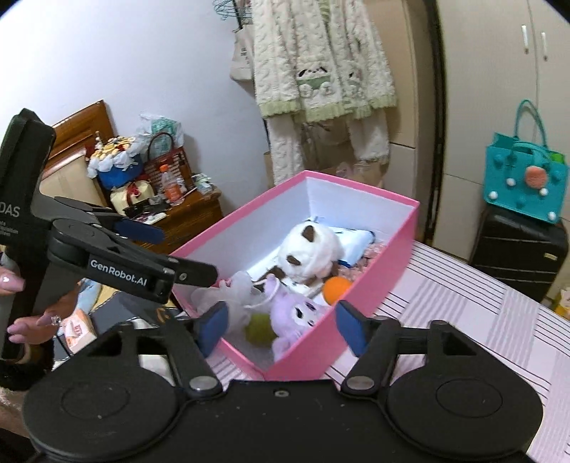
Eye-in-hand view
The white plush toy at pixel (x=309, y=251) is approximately 70 millimeters in width.
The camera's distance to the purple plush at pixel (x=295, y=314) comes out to 272 millimeters.
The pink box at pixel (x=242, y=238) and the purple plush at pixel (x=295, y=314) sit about 152 millimeters from each other.
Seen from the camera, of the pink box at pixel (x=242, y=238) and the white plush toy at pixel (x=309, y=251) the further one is the pink box.
